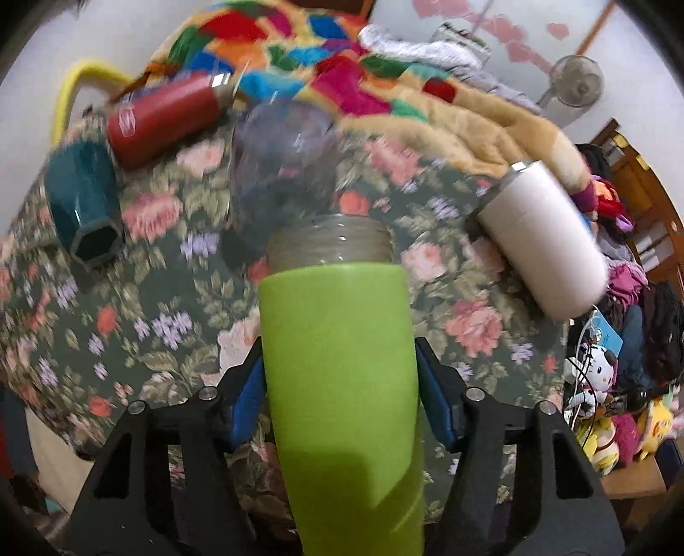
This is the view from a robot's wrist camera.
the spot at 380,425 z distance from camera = 8.0 centimeters
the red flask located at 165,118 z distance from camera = 15.4 centimeters
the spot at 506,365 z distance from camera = 17.8 centimeters
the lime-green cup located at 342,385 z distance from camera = 8.1 centimeters
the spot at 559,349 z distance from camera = 19.8 centimeters
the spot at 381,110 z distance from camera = 42.5 centimeters
